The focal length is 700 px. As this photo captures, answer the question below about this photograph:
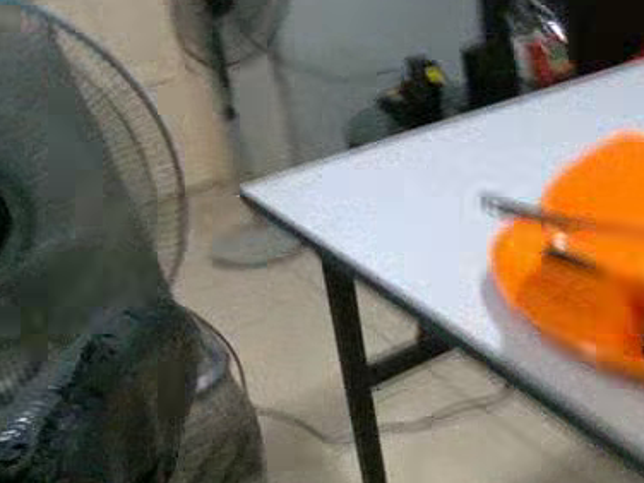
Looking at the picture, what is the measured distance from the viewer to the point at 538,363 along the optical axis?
1.040 ft

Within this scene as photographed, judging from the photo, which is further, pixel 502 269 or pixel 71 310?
pixel 71 310

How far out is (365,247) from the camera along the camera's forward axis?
1.588ft

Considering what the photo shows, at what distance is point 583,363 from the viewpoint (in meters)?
0.308

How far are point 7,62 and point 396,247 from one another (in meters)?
0.481

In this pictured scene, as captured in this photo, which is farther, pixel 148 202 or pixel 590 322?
pixel 148 202

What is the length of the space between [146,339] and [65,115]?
71.5 centimetres

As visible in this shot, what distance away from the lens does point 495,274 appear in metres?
0.369

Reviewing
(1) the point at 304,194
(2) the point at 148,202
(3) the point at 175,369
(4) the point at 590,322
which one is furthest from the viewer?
(2) the point at 148,202

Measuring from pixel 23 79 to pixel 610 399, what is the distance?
0.657 metres

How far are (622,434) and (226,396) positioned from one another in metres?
0.627

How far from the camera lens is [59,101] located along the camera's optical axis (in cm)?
73.9

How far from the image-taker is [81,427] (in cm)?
6.9

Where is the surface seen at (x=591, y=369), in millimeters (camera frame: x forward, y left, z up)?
(303, -122, -58)

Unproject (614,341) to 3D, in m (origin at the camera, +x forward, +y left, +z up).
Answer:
(0.298, -0.130, -0.045)

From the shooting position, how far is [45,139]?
734mm

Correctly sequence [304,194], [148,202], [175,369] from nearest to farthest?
[175,369] → [304,194] → [148,202]

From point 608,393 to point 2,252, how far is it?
615mm

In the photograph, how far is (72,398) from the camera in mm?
70

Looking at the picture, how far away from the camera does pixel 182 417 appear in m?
0.091

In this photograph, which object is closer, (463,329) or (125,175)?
(463,329)

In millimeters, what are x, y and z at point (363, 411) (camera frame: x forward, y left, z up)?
(735, -45, -183)

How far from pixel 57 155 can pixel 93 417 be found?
2.357ft
